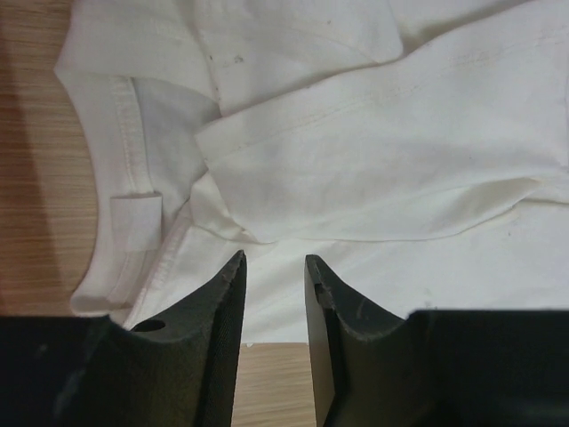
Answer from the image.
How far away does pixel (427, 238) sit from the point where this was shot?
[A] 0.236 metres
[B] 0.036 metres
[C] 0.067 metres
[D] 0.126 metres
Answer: A
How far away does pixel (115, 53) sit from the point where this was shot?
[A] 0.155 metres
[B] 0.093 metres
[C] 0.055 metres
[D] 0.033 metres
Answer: A
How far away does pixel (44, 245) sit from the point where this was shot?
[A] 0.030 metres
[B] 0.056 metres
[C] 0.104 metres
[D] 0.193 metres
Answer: D
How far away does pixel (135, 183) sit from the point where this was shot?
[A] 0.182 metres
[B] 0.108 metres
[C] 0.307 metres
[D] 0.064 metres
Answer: A
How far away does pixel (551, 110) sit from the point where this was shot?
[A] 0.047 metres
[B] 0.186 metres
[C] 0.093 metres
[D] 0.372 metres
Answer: B
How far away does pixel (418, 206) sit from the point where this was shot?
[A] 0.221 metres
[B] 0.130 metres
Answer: A
